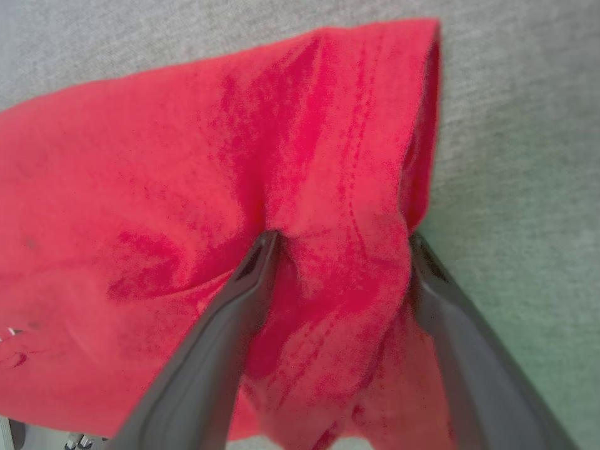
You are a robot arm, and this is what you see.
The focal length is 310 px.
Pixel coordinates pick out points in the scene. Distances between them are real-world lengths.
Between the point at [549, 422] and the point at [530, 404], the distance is 0.4 centimetres.
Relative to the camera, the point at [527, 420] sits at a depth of 5.0 centimetres.
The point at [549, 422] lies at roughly 4.8 centimetres from the camera.
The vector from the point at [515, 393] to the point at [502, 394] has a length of 0.2 centimetres.
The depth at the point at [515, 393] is 5.3 centimetres.
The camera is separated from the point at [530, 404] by 5.1 centimetres.
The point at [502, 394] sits 5.5 centimetres from the camera.
